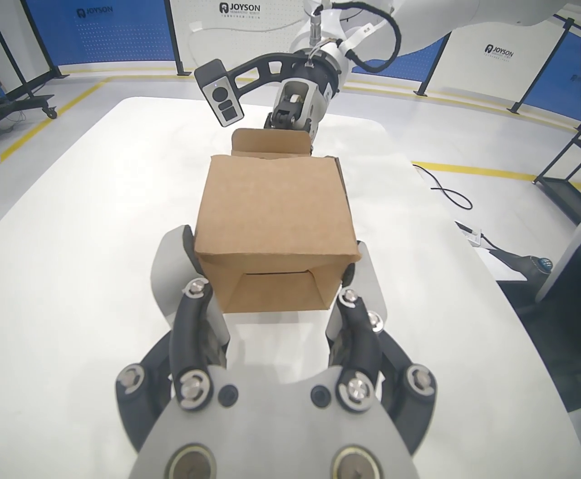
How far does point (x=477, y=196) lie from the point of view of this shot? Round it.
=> 4 ft
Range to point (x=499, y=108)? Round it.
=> 9 ft
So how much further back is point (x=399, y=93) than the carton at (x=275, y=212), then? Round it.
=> 8 ft
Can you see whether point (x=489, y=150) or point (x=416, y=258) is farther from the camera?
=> point (x=489, y=150)
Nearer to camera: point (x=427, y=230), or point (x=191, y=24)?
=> point (x=427, y=230)
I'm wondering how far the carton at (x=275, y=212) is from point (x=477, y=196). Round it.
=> 6 ft
